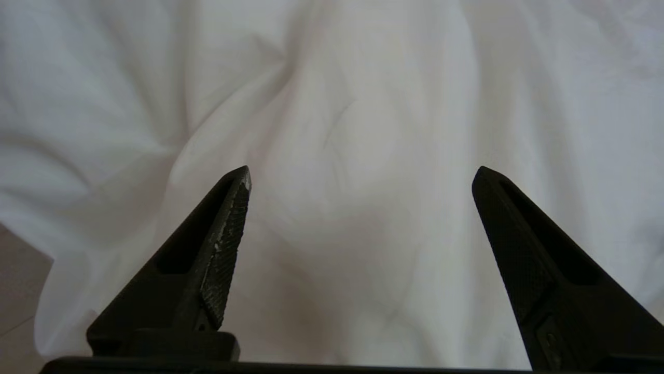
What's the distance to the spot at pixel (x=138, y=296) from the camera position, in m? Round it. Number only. 0.07
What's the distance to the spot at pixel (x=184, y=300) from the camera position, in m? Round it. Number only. 0.07
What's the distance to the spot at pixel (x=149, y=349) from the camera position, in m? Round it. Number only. 0.06
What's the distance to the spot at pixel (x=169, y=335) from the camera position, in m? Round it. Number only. 0.06
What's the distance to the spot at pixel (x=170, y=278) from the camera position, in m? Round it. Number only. 0.08
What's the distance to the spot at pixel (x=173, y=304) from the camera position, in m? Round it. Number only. 0.07
